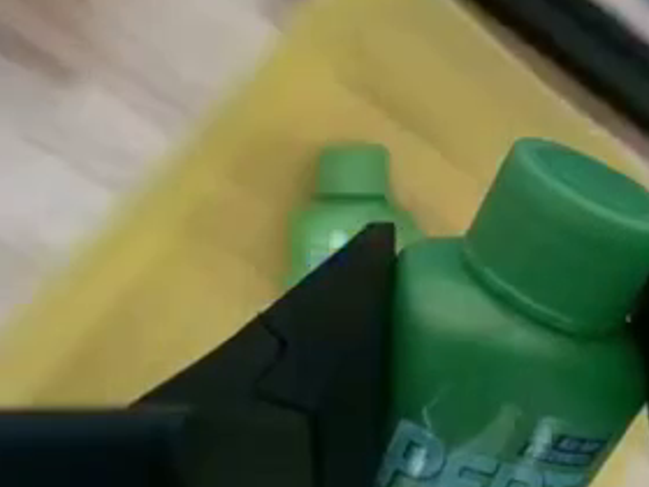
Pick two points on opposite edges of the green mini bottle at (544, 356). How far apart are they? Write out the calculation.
Physical span ~ 3.0 cm
Endpoints: (393, 331), (642, 373)
Apparent span = sqrt((642 - 393)**2 + (373 - 331)**2) = 253 px
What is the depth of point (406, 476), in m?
0.087
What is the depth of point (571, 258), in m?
0.082
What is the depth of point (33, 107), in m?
0.213
